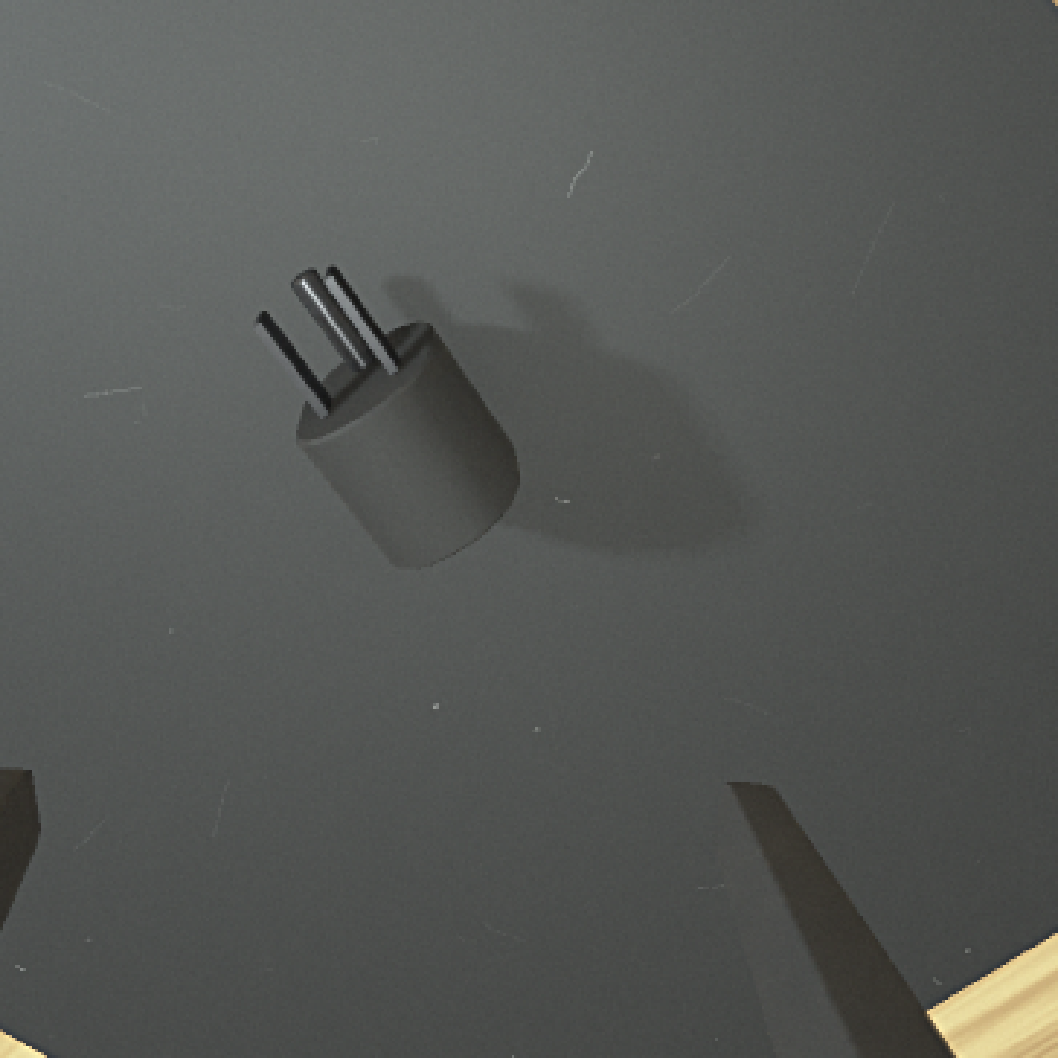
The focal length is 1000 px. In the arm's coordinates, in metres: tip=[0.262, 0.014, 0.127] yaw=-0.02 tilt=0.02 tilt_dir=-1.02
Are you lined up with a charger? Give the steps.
Charger: pixel (396, 428)
Spot straight below the gripper: (393, 490)
Gap right in the picture ~ 0.001 m
Gap up in the picture ~ 0.010 m
Picture right, in the arm's axes = (cos(yaw), sin(yaw)) = (cos(-0.02), sin(-0.02)) = (1.000, -0.020)
Picture up, in the arm's axes = (-sin(yaw), cos(yaw)) = (0.020, 1.000)
Move = gap right * picture right + gap up * picture up = 0.001 * (1.000, -0.020) + 0.010 * (0.020, 1.000) = (0.001, 0.010) m
Goal = tip + move = (0.262, 0.014) + (0.001, 0.010) = (0.263, 0.024) m
Length of the move = sqrt(0.001**2 + 0.010**2) = 0.010 m
Lined up (within 0.02 m)? 0.010 < 0.02, so yes
